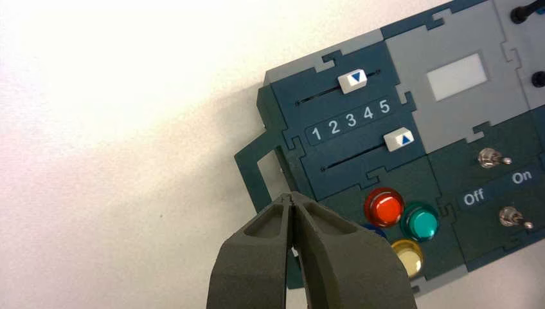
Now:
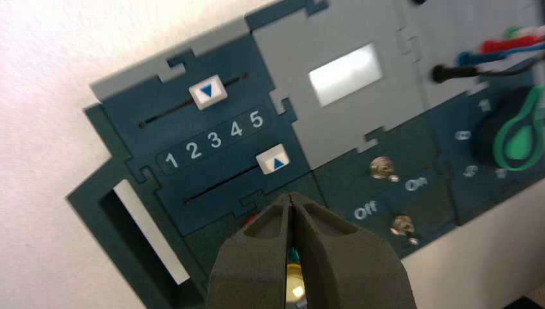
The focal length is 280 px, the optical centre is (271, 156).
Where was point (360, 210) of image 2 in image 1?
[469, 196]
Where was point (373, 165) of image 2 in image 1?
[481, 155]
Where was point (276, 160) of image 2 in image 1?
[404, 137]
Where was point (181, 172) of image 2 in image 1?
[322, 144]
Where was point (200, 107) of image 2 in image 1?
[345, 92]
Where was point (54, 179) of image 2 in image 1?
[191, 161]
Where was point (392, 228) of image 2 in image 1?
[501, 218]
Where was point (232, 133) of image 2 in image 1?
[365, 116]
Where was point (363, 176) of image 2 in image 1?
[472, 164]
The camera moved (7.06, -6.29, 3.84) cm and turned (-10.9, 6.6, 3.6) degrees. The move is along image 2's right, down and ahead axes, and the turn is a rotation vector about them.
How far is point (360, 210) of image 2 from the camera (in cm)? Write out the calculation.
In image 1: (469, 196)
Lens distortion: small
With the camera's turn undone = (469, 196) rotated by (10.9, -6.6, -3.6) degrees = (424, 131)
Disparity in y = 131 − 210 = -79 px
Pixels from centre = 131 − 156 = -25 px
Depth = (focal length × move down − pixels from centre × move ahead) ÷ disparity = (280 × (-6.29) − (-25) × 3.84) ÷ (-79) = (-1761.2 − (-96)) ÷ (-79) = -1665.2 ÷ (-79) = 21.1 cm
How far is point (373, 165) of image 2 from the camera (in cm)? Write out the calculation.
In image 1: (481, 155)
Lens distortion: small
With the camera's turn undone = (481, 155) rotated by (10.9, -6.6, -3.6) degrees = (436, 91)
Disparity in y = 91 − 165 = -74 px
Pixels from centre = 91 − 156 = -65 px
Depth = (focal length × move down − pixels from centre × move ahead) ÷ disparity = (280 × (-6.29) − (-65) × 3.84) ÷ (-74) = (-1761.2 − (-249.6)) ÷ (-74) = -1511.6 ÷ (-74) = 20.4 cm
